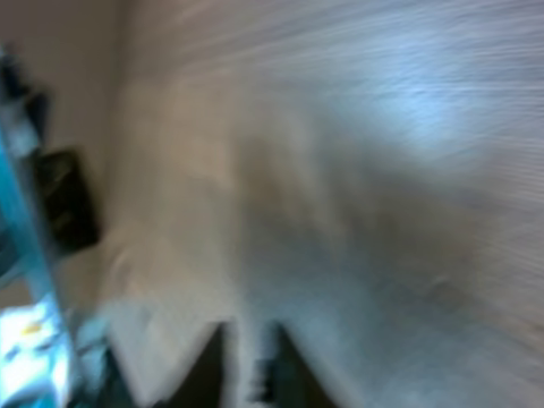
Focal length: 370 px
Looking at this photo, what's the depth of the point at (349, 125) in inches? Just the number.
9.5
What distance is the point at (339, 178) from the camera at in inches? Just the number.
9.8
Checking: how far is the point at (304, 66) from my camera right now in inches? Just the number.
10.8
Depth to the point at (529, 43), please. In inches, please. Just the number.
6.4
Seen from the camera, which is farther off, the point at (333, 273) or the point at (411, 51)?
point at (333, 273)
The point at (129, 241) is less than 10 inches from camera, true? Write 1 for yes and 0 for no.
0
